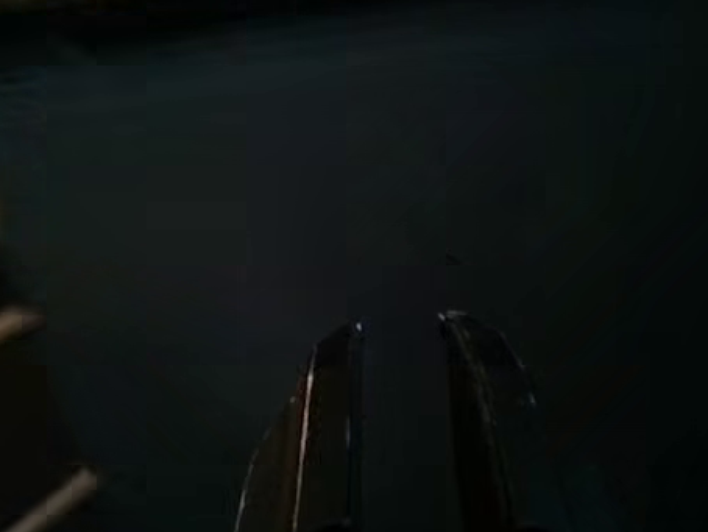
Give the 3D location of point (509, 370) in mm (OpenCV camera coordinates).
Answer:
(22, 15, 90)

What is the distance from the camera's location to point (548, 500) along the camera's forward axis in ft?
0.230

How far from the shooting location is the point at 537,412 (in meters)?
0.083

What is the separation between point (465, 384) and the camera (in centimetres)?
9.0

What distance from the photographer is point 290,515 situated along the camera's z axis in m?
0.070

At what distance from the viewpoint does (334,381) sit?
0.090m

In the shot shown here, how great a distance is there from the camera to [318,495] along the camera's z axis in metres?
0.072

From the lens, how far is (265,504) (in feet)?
0.239

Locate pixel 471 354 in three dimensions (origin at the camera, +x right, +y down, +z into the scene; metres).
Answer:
(0.017, 0.013, 0.094)

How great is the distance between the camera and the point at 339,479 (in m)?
0.073

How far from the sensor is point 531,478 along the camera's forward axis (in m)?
0.072
